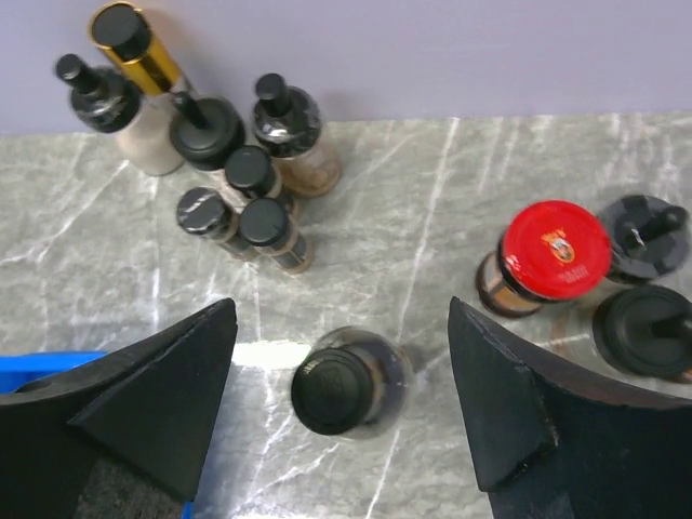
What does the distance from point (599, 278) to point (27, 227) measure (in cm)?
56.9

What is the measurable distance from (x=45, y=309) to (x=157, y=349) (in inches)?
17.87

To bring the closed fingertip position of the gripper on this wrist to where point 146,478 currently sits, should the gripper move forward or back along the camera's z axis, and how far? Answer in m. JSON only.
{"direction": "back", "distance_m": 0.062}

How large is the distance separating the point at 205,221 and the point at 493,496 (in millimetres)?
293

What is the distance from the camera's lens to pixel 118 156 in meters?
0.49

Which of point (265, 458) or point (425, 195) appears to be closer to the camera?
point (265, 458)

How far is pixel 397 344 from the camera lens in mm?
400

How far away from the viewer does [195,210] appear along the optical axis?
0.34 metres

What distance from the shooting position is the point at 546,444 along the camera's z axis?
72 mm

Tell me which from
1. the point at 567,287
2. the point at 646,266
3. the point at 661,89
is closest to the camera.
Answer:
the point at 567,287

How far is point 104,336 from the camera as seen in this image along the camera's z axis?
435 mm

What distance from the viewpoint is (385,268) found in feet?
1.38

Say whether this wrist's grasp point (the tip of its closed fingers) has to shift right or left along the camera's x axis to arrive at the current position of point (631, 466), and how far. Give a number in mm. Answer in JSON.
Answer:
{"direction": "right", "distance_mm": 42}

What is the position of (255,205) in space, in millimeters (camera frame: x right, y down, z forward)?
(-78, -41, 336)

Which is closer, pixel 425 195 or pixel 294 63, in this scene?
pixel 294 63

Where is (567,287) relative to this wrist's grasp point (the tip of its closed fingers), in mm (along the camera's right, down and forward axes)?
(139, 0, 116)

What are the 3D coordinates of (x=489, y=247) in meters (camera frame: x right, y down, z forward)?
(0.132, -0.010, 0.414)

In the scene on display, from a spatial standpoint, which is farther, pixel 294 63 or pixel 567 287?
pixel 294 63

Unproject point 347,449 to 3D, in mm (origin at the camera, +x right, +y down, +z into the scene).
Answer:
(-6, 173, 382)

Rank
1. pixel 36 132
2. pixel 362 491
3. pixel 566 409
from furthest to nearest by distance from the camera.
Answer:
1. pixel 36 132
2. pixel 362 491
3. pixel 566 409

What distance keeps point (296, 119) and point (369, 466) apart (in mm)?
305

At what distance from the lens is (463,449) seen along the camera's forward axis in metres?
0.37

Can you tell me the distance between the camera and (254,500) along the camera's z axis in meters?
0.38

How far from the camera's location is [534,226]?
0.28m

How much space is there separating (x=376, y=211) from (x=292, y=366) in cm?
17.4

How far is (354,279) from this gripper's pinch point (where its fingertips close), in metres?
0.27

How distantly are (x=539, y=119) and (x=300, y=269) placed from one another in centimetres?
29.4
